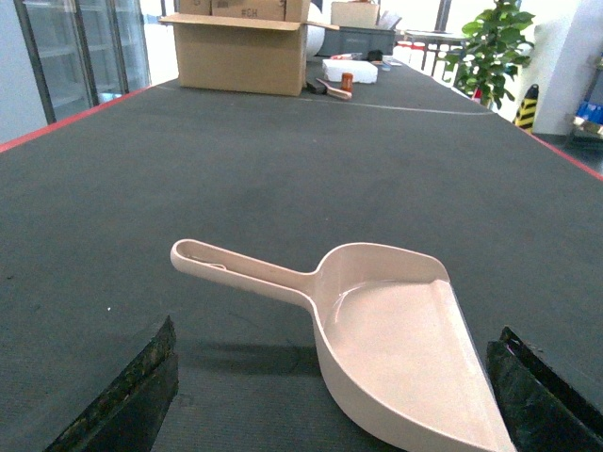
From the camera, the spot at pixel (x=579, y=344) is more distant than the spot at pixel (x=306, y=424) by 102 mm.
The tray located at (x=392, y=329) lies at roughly 369 mm from the camera.
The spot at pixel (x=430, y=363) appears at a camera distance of 338 mm.
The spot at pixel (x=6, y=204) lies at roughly 594 mm from the camera.
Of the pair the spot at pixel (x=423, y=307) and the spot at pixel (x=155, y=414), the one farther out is the spot at pixel (x=423, y=307).
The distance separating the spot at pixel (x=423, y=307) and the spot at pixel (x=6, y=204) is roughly 643 mm.
